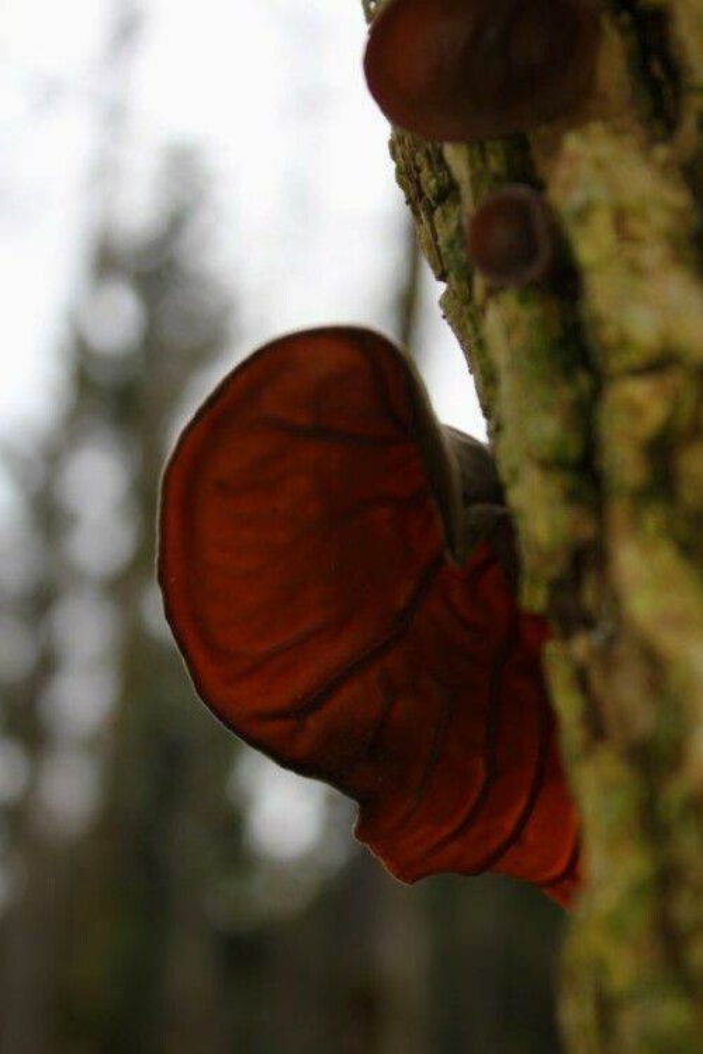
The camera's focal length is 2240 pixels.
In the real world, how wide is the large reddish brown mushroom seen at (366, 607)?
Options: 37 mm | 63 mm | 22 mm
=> 37 mm
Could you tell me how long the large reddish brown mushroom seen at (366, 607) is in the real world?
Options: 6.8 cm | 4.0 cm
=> 6.8 cm
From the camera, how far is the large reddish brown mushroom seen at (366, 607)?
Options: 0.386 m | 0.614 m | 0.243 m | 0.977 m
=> 0.243 m
